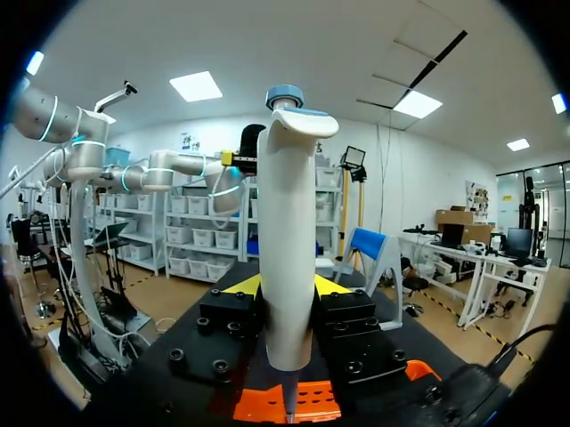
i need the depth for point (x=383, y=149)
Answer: about 2.78 m
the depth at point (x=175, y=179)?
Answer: about 2.24 m
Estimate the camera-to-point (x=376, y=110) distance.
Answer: about 2.36 m
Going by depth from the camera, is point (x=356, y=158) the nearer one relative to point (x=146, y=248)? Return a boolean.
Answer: true
